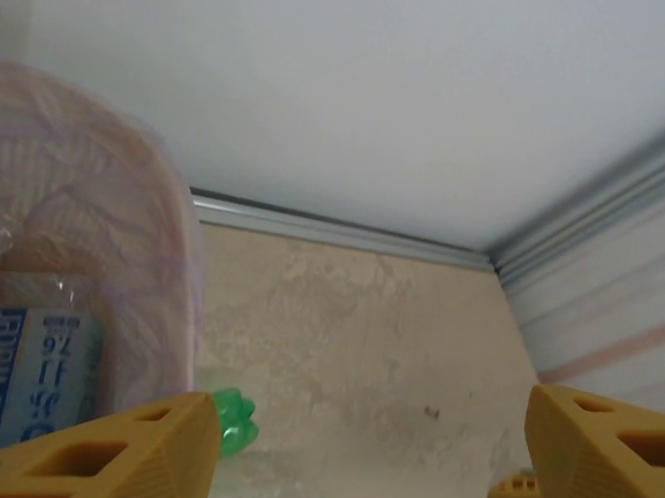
- Figure out whether the blue-labelled bottle at pixel (x=33, y=372) lies left or right of the hand.
a: left
b: right
- a
- how far do the fingers have to go forward to get to the blue-labelled bottle at pixel (x=33, y=372)
a: 0.061m
b: 0.101m
- b
